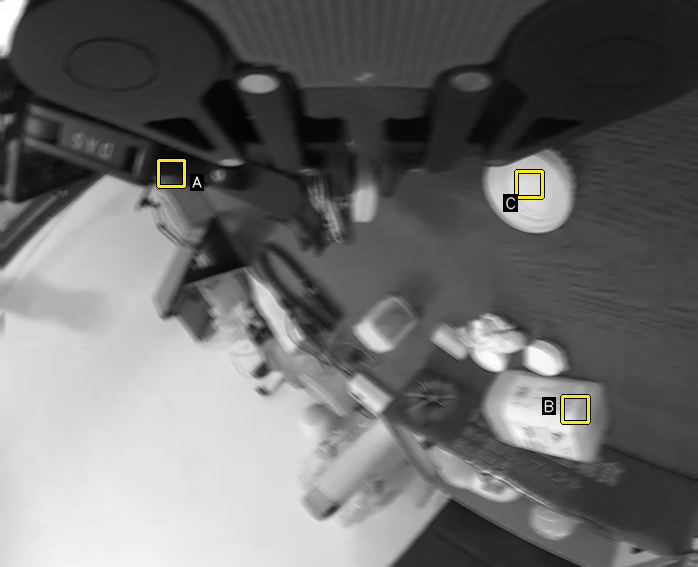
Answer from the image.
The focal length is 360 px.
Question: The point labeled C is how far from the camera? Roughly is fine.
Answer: Roughly 14 cm.

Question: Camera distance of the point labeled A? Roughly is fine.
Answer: Roughly 13 cm.

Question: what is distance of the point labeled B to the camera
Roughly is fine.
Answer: Roughly 19 cm.

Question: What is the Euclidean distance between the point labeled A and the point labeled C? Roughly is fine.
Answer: Roughly 15 cm.

